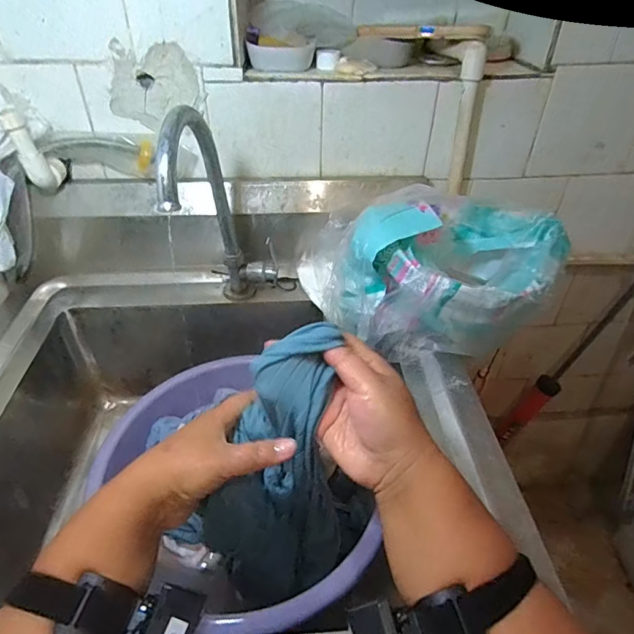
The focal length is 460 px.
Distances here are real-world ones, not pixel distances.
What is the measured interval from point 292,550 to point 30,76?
62.7cm

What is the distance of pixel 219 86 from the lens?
0.582 meters

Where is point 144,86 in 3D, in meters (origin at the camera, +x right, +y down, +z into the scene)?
(-0.219, -0.292, 0.579)

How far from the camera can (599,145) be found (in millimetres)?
677

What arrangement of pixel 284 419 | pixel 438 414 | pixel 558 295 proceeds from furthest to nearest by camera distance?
pixel 558 295 > pixel 438 414 > pixel 284 419

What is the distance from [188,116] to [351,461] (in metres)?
0.355

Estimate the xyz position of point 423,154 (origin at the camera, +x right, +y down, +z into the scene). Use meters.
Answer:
(0.153, -0.233, 0.660)

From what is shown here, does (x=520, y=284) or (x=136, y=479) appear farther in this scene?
(x=520, y=284)

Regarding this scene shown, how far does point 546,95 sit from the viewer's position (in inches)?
24.51

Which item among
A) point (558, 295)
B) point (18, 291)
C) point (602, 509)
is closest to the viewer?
point (18, 291)

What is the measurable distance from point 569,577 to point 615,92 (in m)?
1.172

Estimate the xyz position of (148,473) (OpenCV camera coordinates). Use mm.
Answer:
(-119, 111, 323)

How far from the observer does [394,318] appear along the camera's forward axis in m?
0.532

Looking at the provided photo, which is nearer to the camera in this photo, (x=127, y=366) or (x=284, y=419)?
(x=284, y=419)

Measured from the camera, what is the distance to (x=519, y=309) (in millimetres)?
539

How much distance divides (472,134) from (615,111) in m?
0.210

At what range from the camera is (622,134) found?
0.669 meters

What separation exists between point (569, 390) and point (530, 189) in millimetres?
552

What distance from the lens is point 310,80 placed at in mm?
590

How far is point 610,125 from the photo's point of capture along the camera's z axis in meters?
0.660

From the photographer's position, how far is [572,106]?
636mm

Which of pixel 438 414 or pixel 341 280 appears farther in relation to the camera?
pixel 341 280

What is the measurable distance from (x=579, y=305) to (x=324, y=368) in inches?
27.52
